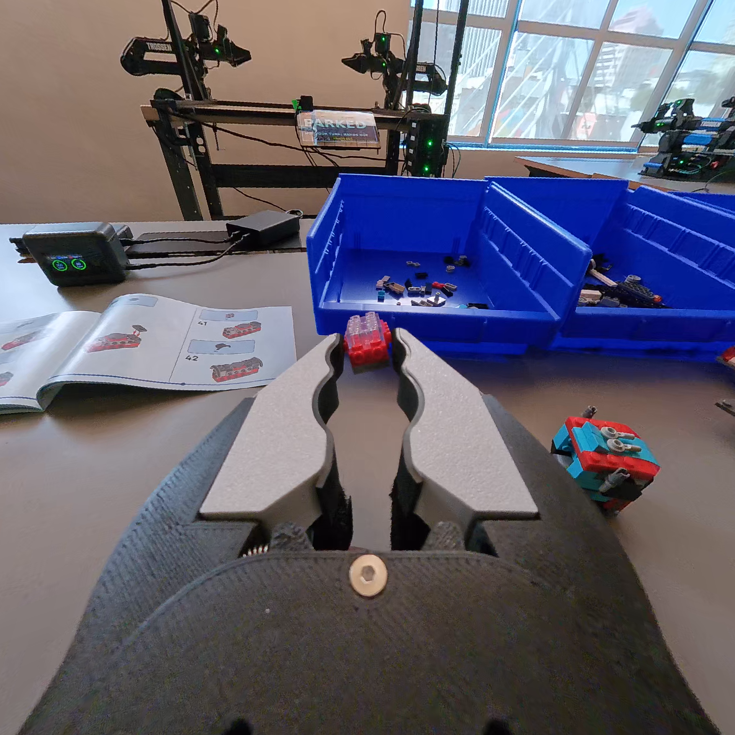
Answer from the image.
distance from point <720, 171> to point <458, 482>? (Unit: inches)

97.7

Seen from the camera, which is farther off, point <54, 432> or point <468, 481>?

point <54, 432>

When you look at this picture and think about how far things are from the camera, which would you say is nearer, point <543, 471> or point <720, 171>?

point <543, 471>

How much distance separates the camera from point <458, 482>? (Unit: inches)

2.7

